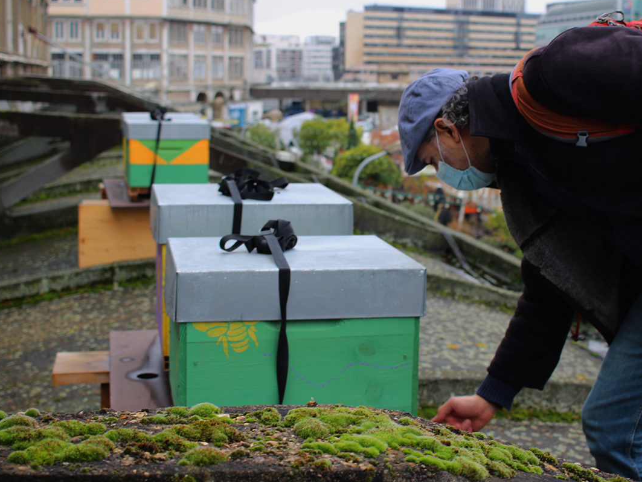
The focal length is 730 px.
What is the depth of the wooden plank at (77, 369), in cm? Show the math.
Edges: (52, 369), (109, 368)
Actual size ≈ 28.6 cm
Apparent size = sqrt((109 - 52)^2 + (369 - 368)^2) = 57 px
Distance = focal length * actual size / apparent size = 730 * 28.6 / 57 = 366.3 cm
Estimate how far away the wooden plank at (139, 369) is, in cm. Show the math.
Edges: (139, 330), (139, 410)
Actual size ≈ 37.4 cm
Apparent size = 410 - 330 = 80 px
Distance = focal length * actual size / apparent size = 730 * 37.4 / 80 = 341.3 cm
